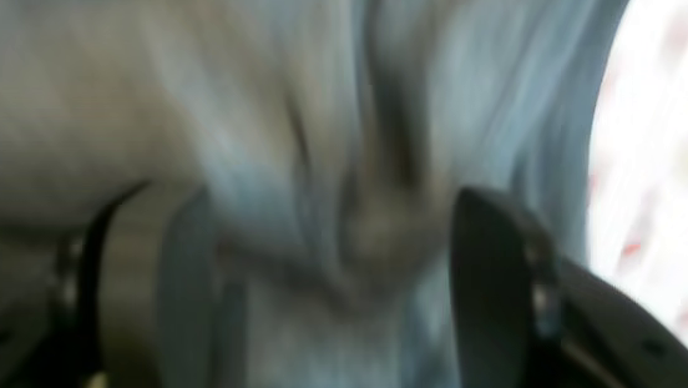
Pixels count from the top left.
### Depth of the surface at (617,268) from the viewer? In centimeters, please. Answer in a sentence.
The depth is 20.3 centimeters.

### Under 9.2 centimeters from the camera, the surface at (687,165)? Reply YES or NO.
NO

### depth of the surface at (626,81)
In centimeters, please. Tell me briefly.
20.5 centimeters, roughly.

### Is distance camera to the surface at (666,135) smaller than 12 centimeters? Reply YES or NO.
NO

